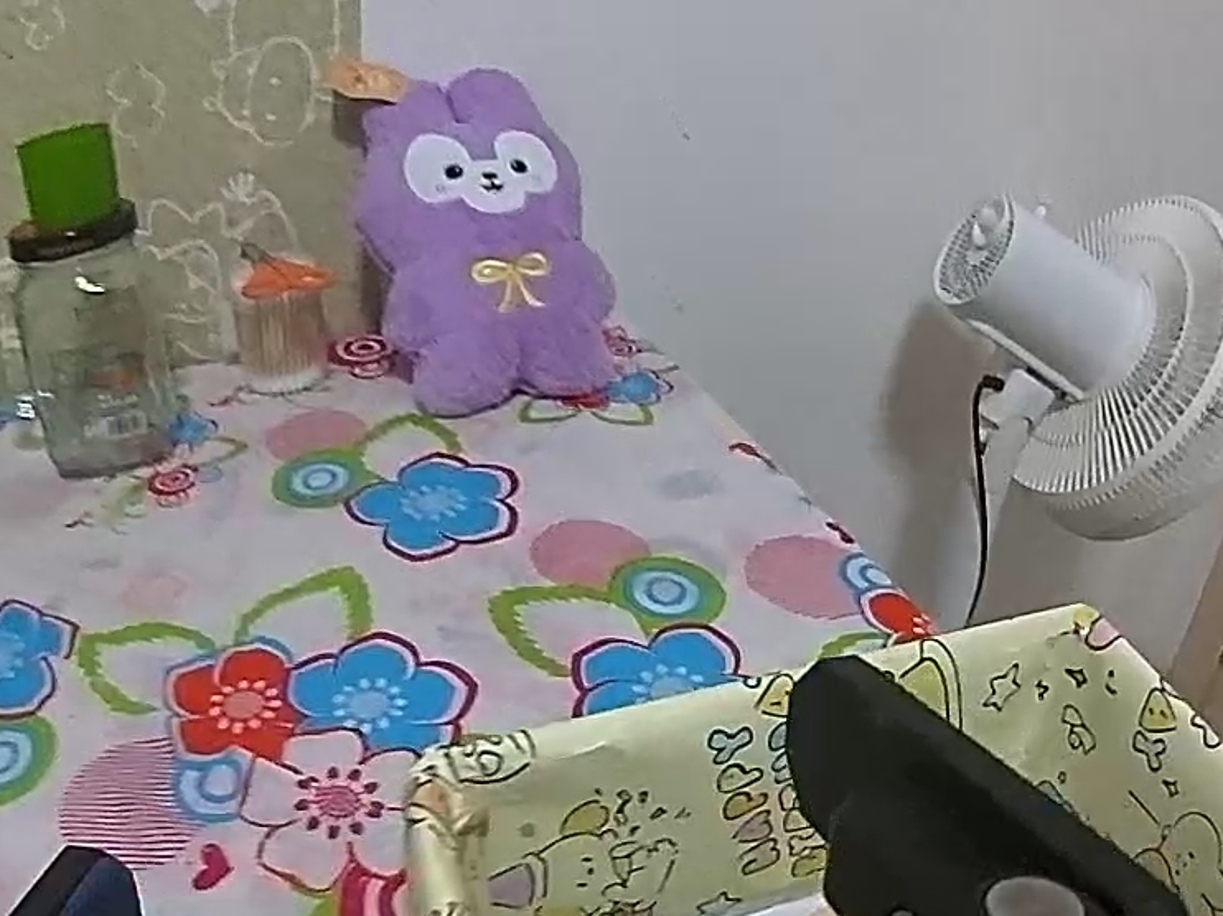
Q1. Hey, how wide's the purple plush bunny @ 463,208? Round it. Write numbers in words.
A1. twelve centimetres

Q2. the depth at the green lid @ 70,172? Round it. Write numbers in words.
A2. forty-four centimetres

Q3. Guess how far the purple plush bunny @ 463,208 is from the lens. Round it. Write numbers in words.
A3. fifty-five centimetres

